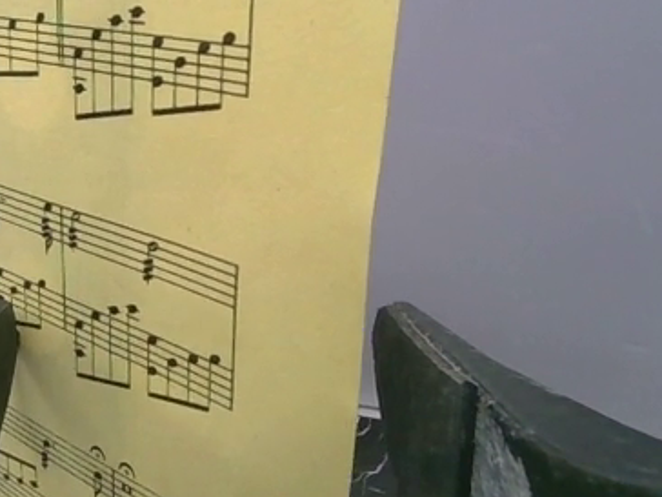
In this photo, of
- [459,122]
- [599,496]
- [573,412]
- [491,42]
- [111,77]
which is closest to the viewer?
[599,496]

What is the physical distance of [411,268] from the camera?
0.713m

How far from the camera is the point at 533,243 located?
66.6cm

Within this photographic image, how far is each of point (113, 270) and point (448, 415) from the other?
0.199 ft

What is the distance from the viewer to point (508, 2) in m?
0.561

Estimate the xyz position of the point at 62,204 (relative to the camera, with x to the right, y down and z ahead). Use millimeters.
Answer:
(-47, -8, 134)

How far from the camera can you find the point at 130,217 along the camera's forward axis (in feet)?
0.413

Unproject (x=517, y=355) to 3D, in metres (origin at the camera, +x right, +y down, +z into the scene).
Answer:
(0.165, 0.096, 0.741)

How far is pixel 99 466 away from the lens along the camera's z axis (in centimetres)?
14.5

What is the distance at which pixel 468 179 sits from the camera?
646 millimetres

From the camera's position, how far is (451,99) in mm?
610

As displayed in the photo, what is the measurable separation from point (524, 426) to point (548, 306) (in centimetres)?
63.5

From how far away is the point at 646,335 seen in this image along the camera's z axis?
0.692 m

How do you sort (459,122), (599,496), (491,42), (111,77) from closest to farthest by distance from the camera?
(599,496) < (111,77) < (491,42) < (459,122)

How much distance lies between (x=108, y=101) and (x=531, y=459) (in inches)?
3.27

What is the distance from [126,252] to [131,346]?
17 mm

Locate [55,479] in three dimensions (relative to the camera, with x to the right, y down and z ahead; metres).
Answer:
(-0.055, 0.046, 0.153)

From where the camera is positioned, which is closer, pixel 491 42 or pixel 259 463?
pixel 259 463

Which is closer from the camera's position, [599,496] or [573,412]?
[599,496]

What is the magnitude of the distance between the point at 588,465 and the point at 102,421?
94 mm

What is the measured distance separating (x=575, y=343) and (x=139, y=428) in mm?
630

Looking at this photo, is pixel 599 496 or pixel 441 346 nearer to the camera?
pixel 599 496

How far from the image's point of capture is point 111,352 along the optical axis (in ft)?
0.443
